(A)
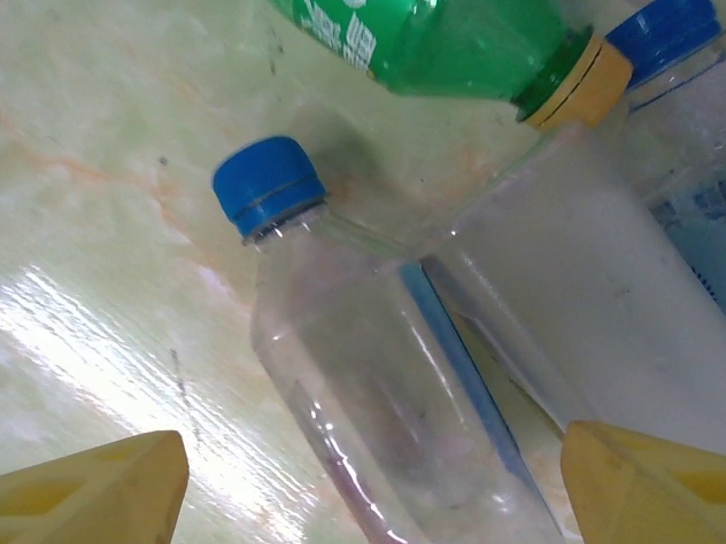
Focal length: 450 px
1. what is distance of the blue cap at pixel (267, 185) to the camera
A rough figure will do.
approx. 12 cm
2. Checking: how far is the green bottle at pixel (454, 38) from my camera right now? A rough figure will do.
approx. 12 cm
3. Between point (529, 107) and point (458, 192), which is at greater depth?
point (458, 192)
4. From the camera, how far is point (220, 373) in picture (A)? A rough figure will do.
approx. 17 cm
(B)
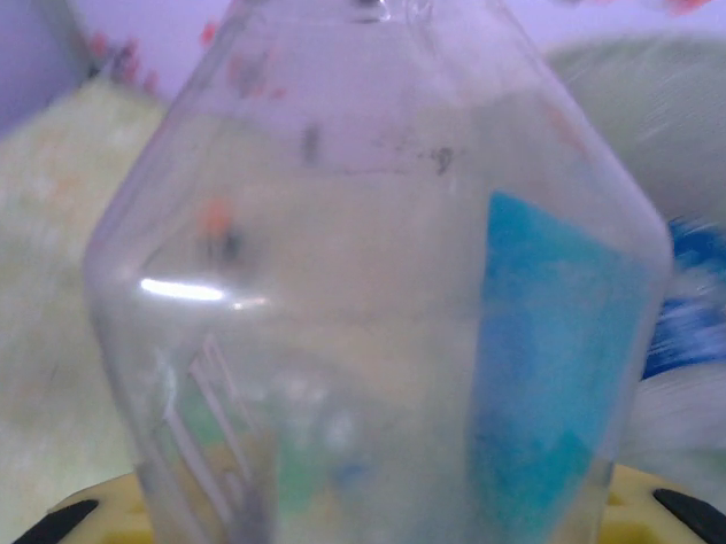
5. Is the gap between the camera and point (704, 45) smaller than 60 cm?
yes
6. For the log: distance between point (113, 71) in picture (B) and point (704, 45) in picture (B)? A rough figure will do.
approx. 75 cm
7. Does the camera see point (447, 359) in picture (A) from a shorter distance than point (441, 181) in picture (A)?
yes
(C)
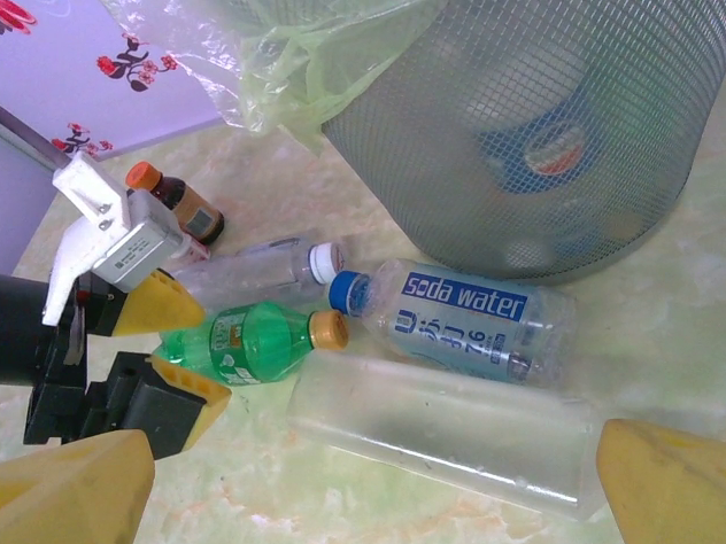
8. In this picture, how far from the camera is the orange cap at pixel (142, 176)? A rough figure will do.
approx. 41 cm
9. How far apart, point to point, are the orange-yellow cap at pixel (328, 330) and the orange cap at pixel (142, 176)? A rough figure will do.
approx. 24 cm
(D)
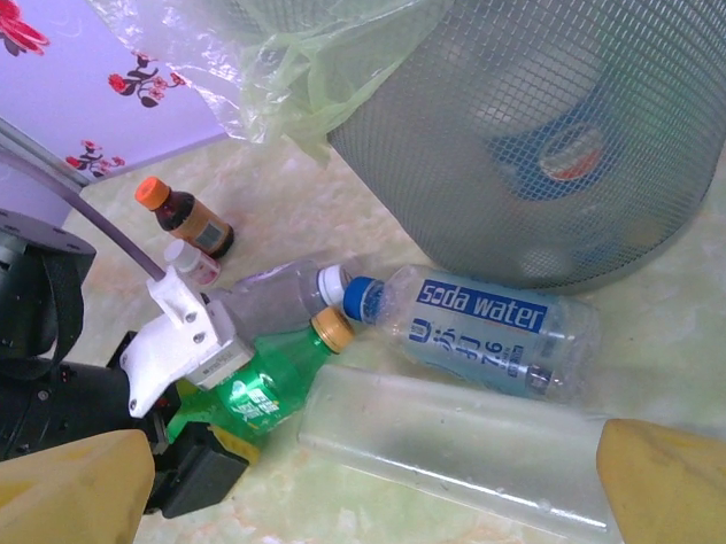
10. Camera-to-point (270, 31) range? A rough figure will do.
approx. 14 cm
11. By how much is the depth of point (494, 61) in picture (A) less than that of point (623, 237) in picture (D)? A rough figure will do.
12 cm
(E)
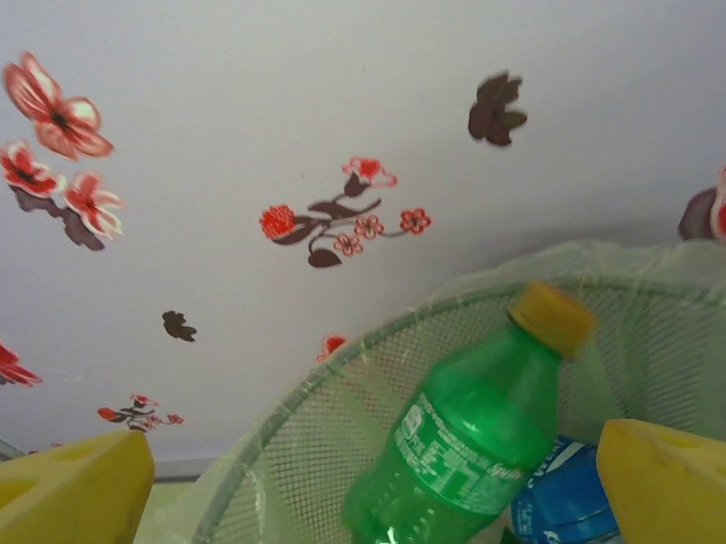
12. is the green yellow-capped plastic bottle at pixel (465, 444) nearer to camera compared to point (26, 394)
yes
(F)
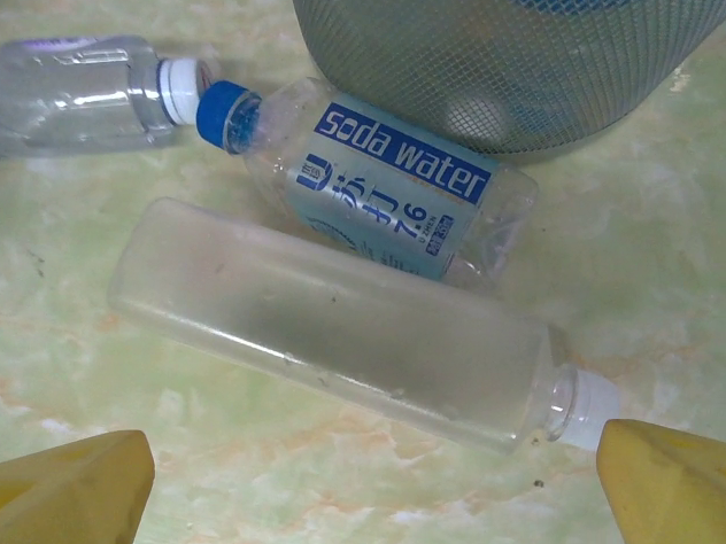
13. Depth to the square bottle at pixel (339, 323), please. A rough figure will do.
approx. 17 cm
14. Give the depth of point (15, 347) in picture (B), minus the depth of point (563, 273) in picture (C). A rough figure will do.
13 cm
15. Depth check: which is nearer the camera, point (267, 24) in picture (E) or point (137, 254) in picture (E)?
point (267, 24) in picture (E)
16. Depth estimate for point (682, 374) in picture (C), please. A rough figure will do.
approx. 24 cm
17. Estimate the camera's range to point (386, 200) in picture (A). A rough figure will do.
approx. 17 cm
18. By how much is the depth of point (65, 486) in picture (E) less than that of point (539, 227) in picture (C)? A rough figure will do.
17 cm
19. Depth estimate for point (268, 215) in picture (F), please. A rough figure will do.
approx. 24 cm
